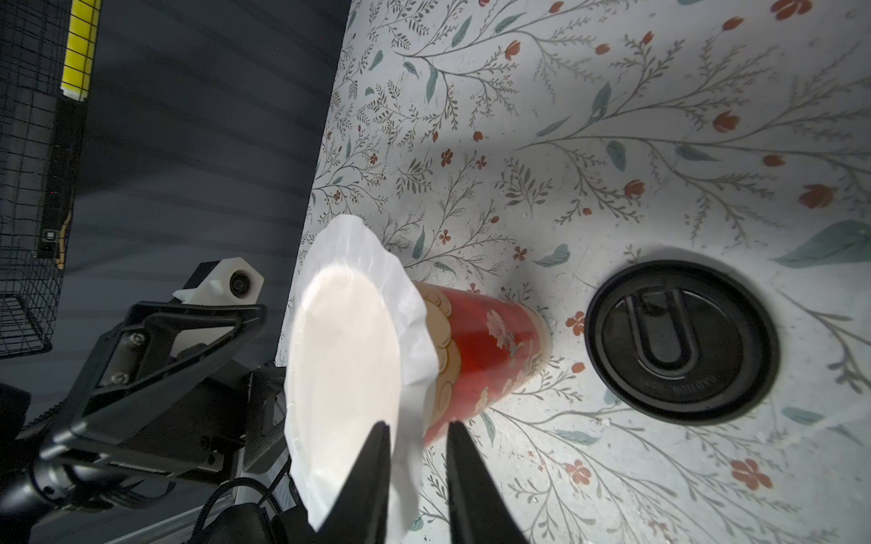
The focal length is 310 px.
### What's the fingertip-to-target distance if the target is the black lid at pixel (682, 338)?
About 6.4 in.

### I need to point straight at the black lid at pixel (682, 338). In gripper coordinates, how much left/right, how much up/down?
Right by 5.7 in and down by 0.9 in.

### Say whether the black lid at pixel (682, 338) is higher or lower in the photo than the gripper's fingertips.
Higher.

